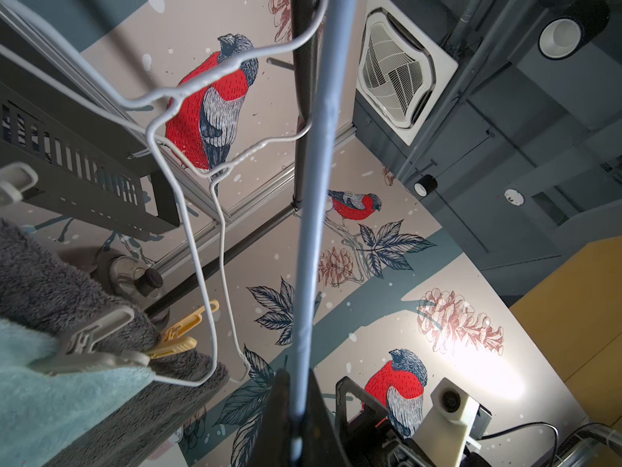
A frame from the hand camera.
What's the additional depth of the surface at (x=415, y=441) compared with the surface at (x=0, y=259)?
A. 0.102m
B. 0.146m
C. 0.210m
B
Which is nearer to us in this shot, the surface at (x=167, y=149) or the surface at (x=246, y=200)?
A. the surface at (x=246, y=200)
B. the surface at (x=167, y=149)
B
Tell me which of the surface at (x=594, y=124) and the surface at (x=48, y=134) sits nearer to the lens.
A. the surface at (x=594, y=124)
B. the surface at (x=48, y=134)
B
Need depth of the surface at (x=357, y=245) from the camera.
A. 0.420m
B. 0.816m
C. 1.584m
B
